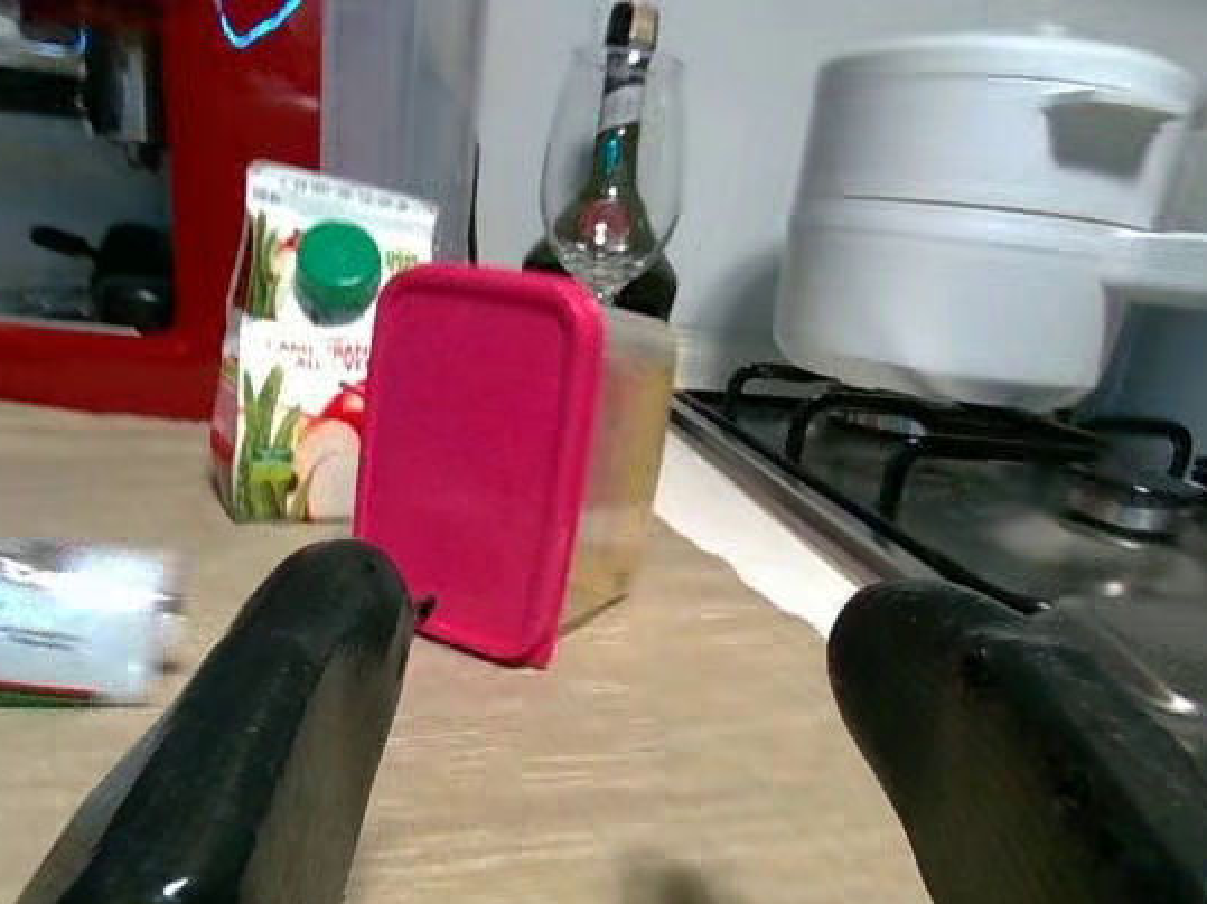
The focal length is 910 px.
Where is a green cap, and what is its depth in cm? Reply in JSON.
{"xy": [341, 262], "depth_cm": 29.2}
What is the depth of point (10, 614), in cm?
18.2
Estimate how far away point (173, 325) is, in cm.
42.3
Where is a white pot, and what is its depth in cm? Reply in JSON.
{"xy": [1058, 124], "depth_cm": 42.3}
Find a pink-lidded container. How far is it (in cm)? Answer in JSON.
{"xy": [516, 419], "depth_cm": 21.2}
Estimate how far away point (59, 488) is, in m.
0.307
